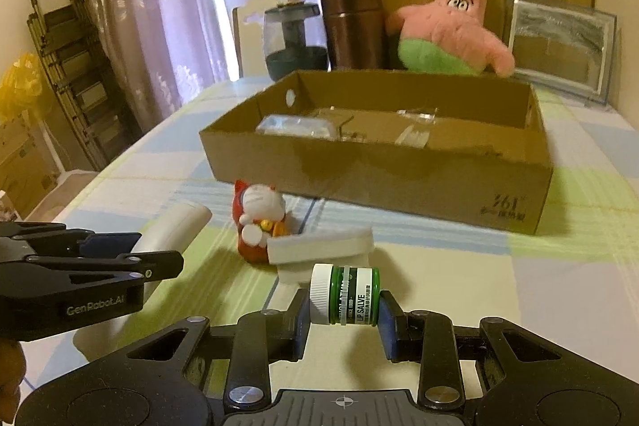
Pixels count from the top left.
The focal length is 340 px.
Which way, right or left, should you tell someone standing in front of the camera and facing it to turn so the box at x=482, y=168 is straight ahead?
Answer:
left
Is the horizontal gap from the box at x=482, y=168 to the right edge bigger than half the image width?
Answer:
no
